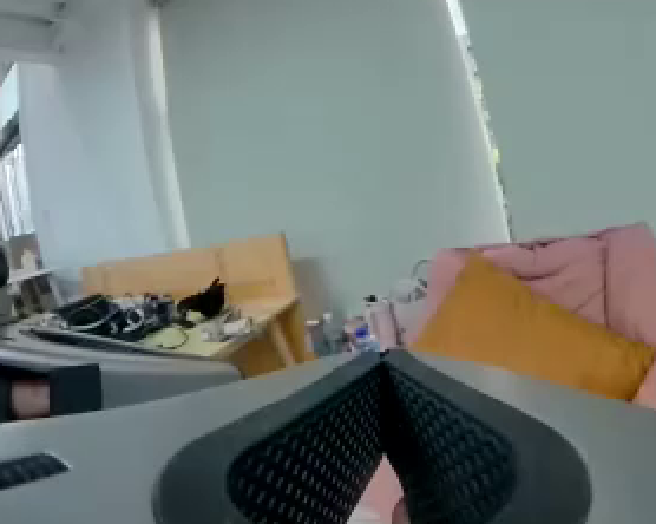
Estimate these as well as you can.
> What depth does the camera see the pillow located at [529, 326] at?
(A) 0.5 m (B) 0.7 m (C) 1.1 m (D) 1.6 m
(B)
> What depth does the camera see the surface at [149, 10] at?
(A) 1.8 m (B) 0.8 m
(A)
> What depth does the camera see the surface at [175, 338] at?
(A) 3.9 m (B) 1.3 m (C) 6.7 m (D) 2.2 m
(B)
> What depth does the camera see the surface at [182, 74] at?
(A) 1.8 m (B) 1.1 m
(A)
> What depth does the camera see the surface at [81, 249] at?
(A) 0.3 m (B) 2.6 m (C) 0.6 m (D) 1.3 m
(B)
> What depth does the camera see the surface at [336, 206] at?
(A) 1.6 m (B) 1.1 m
(A)
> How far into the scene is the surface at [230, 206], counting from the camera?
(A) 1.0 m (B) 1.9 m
(B)
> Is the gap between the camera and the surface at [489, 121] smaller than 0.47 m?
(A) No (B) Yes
(A)
